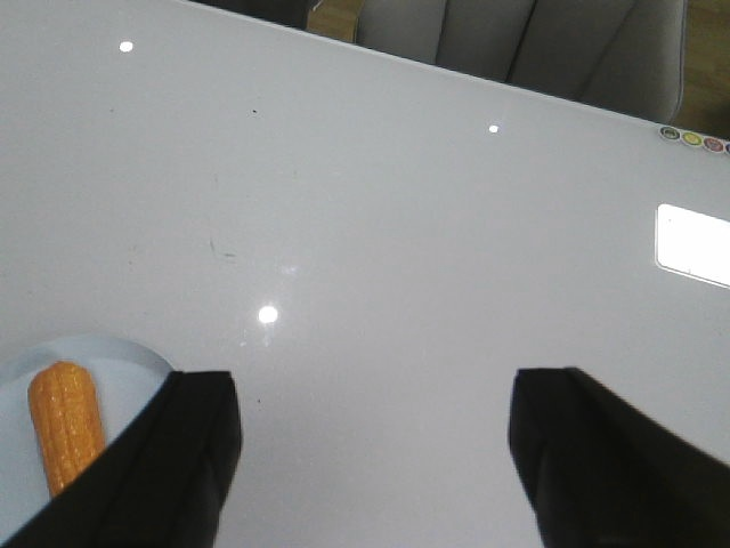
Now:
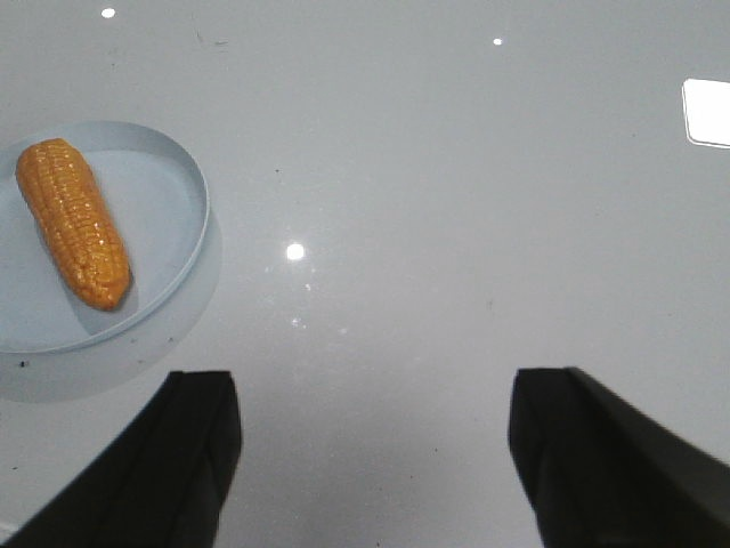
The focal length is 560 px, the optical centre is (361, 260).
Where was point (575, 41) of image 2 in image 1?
[534, 304]
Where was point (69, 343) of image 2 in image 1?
out of view
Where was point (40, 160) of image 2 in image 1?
[53, 390]
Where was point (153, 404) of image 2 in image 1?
on the gripper
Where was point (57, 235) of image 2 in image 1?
[57, 470]
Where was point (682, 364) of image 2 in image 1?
out of view
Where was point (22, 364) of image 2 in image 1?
out of view
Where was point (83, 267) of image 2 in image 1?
hidden
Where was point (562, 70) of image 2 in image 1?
[520, 332]
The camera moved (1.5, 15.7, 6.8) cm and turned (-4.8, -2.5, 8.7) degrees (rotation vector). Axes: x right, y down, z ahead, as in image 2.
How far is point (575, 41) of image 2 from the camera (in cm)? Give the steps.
Match in image 1: (534, 304)
Lens distortion: small
With the camera's turn undone = (534, 304) rotated by (4.8, 2.5, -8.7) degrees = (562, 229)
Shift in y = 229 - 41 = 188 px
Pixels from centre = 229 - 260 = -31 px
Depth = (focal length * move down - pixels from centre * move ahead) / shift = (560 * 15.7 - (-31) * 6.8) / 188 = (8792 - (-210.8)) / 188 = 9002.8 / 188 = 47.9 cm
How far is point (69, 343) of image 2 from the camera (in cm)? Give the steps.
Match in image 1: out of view, so can't triangulate
Depth: about 34.5 cm
